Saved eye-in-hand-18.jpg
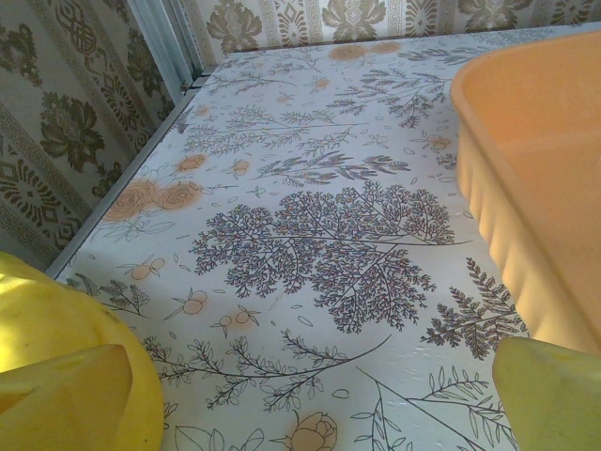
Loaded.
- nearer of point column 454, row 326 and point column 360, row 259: point column 454, row 326
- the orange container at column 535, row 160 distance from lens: 22 cm
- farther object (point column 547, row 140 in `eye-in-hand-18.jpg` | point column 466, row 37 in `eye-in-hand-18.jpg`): point column 466, row 37 in `eye-in-hand-18.jpg`
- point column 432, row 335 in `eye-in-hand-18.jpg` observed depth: 17 cm
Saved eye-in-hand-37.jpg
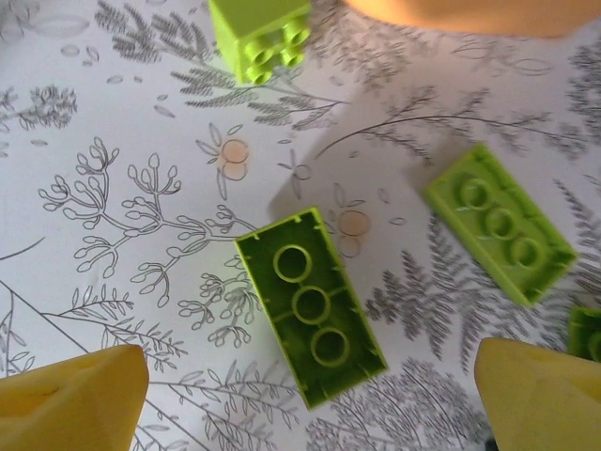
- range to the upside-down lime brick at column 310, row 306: 13 cm
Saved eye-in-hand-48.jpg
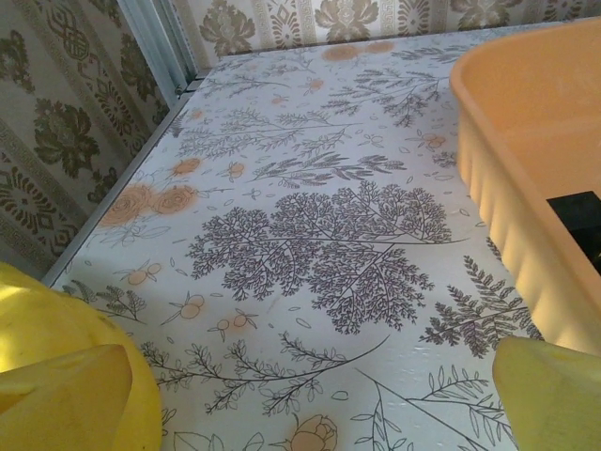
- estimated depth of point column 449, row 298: 18 cm
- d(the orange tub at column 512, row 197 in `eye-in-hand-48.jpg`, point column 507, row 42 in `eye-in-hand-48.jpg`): 11 cm
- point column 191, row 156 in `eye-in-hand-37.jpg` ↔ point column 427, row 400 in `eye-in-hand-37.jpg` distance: 14 cm
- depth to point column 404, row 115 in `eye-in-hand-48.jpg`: 29 cm
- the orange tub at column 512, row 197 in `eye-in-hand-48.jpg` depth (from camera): 13 cm
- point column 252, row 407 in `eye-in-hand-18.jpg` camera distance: 16 cm
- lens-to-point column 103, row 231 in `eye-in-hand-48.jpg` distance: 26 cm
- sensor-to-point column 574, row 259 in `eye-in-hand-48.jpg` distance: 11 cm
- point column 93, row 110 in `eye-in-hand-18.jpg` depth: 35 cm
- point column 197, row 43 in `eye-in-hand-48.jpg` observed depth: 45 cm
